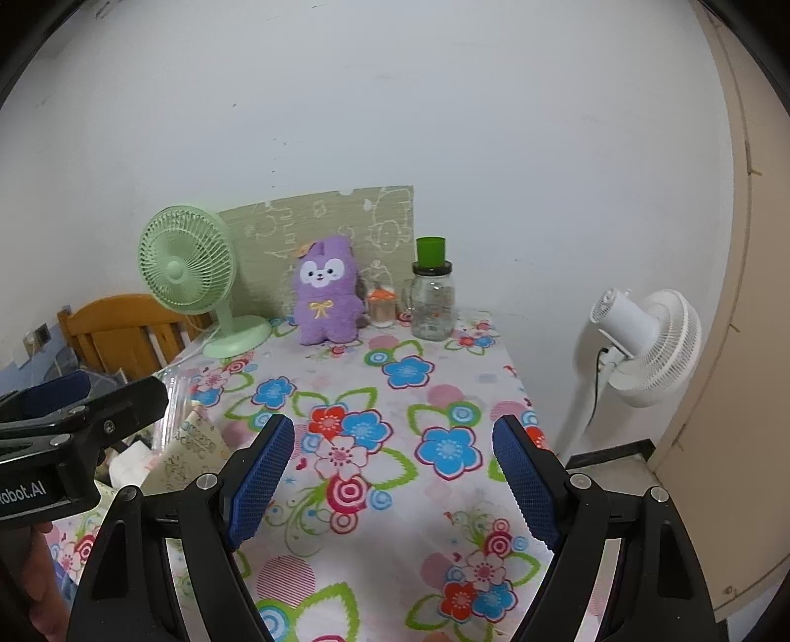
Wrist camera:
### Cutting the print down the middle and keeping only the right piece, would you still have most of the white fan?
yes

### Which direction of camera yaw, right or left, would take the white fan farther from the middle of the image?
left

